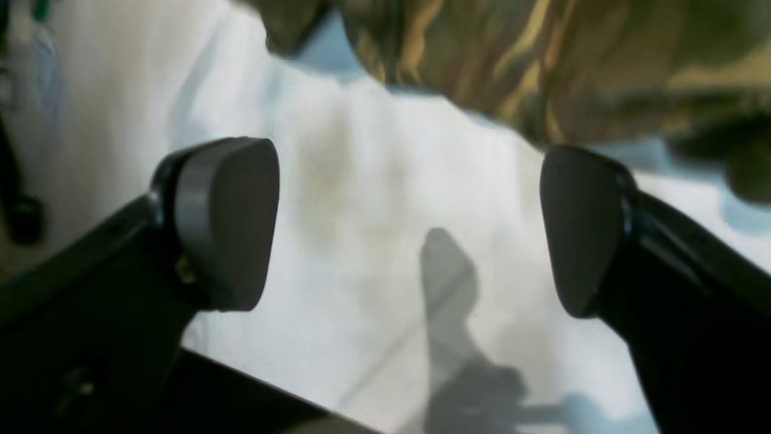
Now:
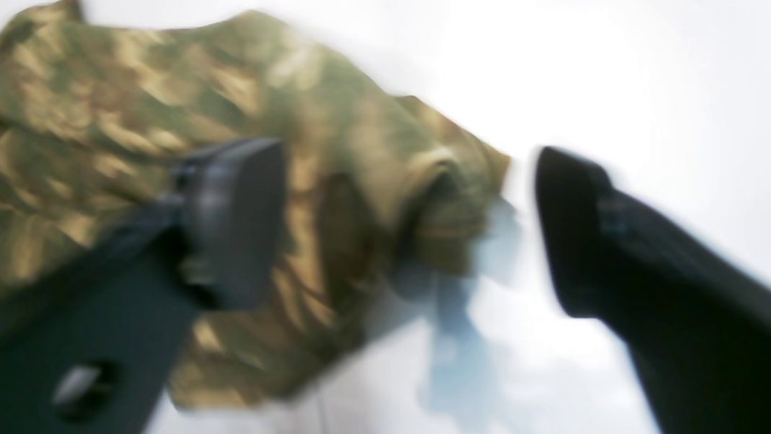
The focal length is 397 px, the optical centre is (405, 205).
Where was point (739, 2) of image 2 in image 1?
out of view
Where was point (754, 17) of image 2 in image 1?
out of view
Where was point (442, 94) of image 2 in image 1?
out of view
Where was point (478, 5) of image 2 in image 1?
out of view
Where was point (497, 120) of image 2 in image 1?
out of view
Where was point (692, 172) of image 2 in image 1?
out of view
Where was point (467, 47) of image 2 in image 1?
out of view
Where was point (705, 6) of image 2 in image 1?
out of view
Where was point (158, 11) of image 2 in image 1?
out of view
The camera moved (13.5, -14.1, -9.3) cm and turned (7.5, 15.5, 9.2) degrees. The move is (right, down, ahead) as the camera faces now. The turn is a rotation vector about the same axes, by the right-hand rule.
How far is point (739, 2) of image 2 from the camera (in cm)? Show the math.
In image 1: out of view, so can't triangulate
Estimated depth ≈ 17.9 cm
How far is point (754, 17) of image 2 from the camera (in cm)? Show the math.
In image 1: out of view, so can't triangulate
Estimated depth ≈ 17.7 cm
